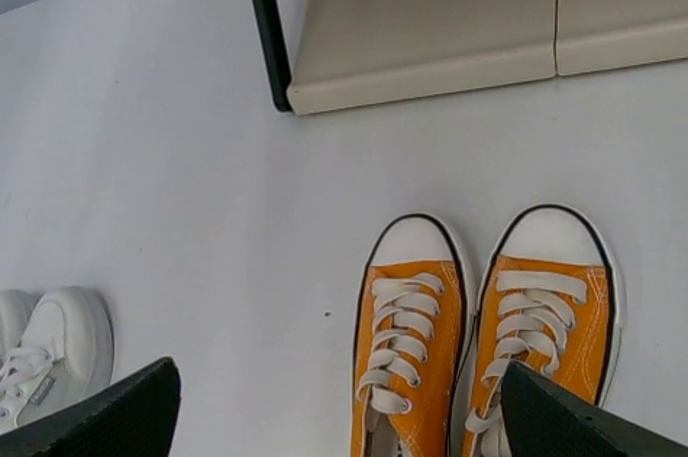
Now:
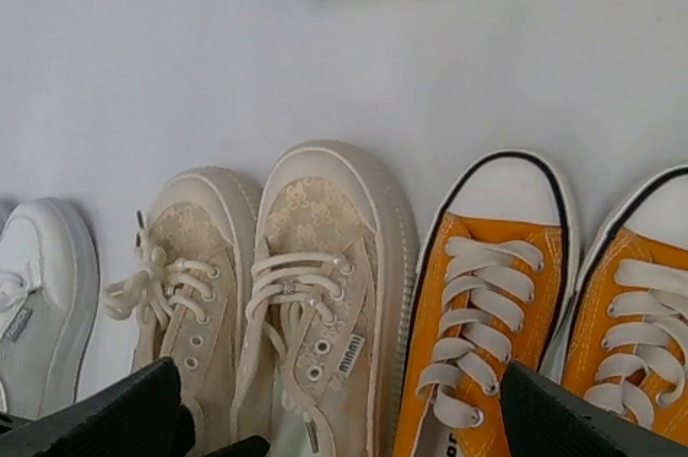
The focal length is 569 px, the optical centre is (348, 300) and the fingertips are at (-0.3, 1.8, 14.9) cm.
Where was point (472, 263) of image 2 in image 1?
[391, 296]
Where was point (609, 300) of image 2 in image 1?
[496, 305]
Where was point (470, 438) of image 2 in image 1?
[403, 423]
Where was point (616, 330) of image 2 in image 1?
[503, 323]
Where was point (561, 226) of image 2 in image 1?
[453, 260]
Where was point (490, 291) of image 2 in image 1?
[405, 312]
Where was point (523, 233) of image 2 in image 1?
[425, 268]
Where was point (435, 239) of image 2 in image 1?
[364, 287]
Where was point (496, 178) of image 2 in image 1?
[402, 234]
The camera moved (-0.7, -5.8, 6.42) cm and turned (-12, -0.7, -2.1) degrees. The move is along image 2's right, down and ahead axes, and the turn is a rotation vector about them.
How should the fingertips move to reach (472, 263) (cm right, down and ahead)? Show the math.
Match in image 1: (391, 296)
Lens distortion: small
Without the rotation = (391, 296) rotated by (12, 0.7, 2.1) degrees = (401, 177)
Disparity in y = 177 − 263 = -86 px
Pixels from centre = 177 − 300 = -123 px
Depth = (focal length × move down − pixels from centre × move ahead) / disparity = (569 × (-5.8) − (-123) × 6.42) / (-86) = (-3300.2 − (-789.66)) / (-86) = -2510.54 / (-86) = 29.2 cm
Right of the camera = (x − centre x) × depth / focal length = (472 − 348) × 29.2 / 569 = 6.4 cm
Down from the camera = (y − centre y) × depth / focal length = (263 − 300) × 29.2 / 569 = -1.9 cm
Offset = (right, down, depth) − fingertips = (6.4, -1.9, 29.2) − (-0.3, 1.8, 14.9) = (6.7, -3.7, 14.3) cm
Is that point where the fingertips would close? no
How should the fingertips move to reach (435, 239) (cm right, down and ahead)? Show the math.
Match in image 1: (364, 287)
Lens distortion: small
Without the rotation = (364, 287) rotated by (12, 0.7, 2.1) degrees = (374, 166)
Disparity in y = 166 − 239 = -73 px
Pixels from centre = 166 − 300 = -134 px
Depth = (focal length × move down − pixels from centre × move ahead) / disparity = (569 × (-5.8) − (-134) × 6.42) / (-73) = (-3300.2 − (-860.28)) / (-73) = -2439.92 / (-73) = 33.4 cm
Right of the camera = (x − centre x) × depth / focal length = (435 − 348) × 33.4 / 569 = 5.1 cm
Down from the camera = (y − centre y) × depth / focal length = (239 − 300) × 33.4 / 569 = -3.6 cm
Offset = (right, down, depth) − fingertips = (5.1, -3.6, 33.4) − (-0.3, 1.8, 14.9) = (5.4, -5.4, 18.5) cm
Is that point where the fingertips would close? no
